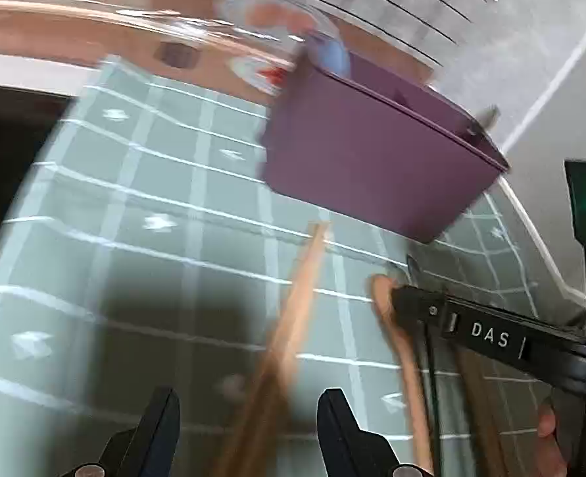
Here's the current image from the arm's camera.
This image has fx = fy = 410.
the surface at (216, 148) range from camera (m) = 0.31
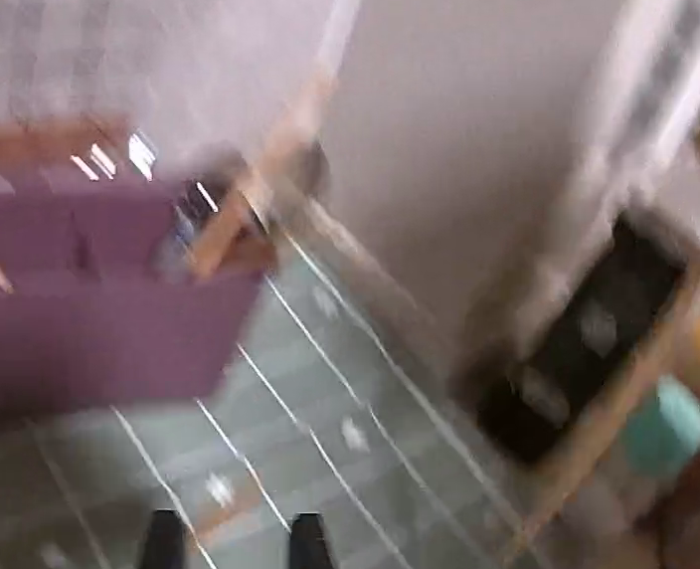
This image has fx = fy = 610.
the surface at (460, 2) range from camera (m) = 0.36
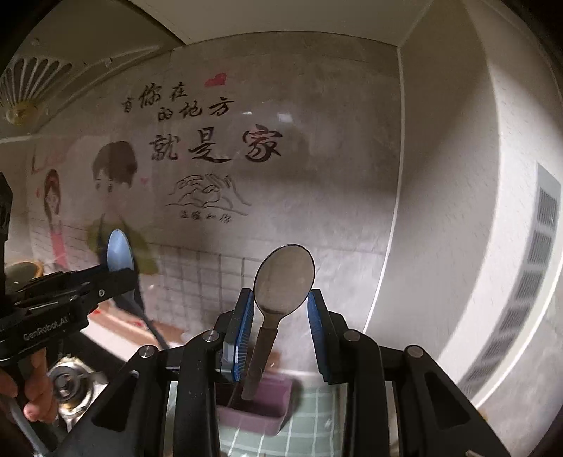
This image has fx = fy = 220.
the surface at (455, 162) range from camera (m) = 0.14
